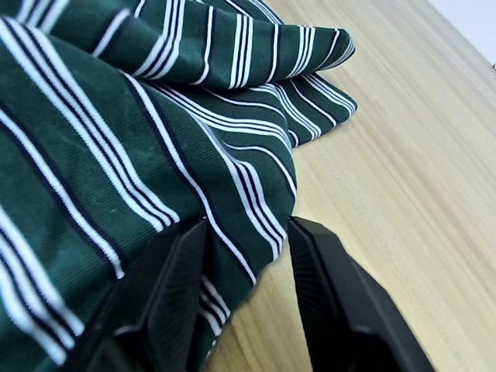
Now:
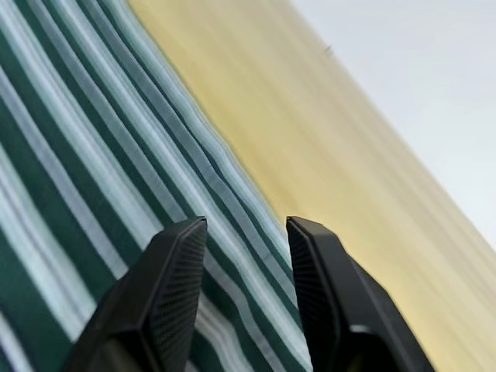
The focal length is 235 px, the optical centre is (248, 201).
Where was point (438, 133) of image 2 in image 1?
out of view
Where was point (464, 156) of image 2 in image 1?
out of view
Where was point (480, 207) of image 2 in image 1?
out of view
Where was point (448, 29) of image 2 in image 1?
out of view
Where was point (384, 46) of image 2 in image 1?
out of view
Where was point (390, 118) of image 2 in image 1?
out of view
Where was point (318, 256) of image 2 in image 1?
on the gripper
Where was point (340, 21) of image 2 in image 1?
out of view
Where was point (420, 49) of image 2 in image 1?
out of view
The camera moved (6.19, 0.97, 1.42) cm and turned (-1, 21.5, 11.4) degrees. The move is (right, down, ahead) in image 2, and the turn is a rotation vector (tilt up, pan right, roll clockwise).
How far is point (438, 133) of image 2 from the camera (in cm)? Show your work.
Match in image 1: out of view, so can't triangulate
Depth ≈ 51.7 cm
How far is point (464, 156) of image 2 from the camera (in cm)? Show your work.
Match in image 1: out of view, so can't triangulate
Depth ≈ 50.9 cm
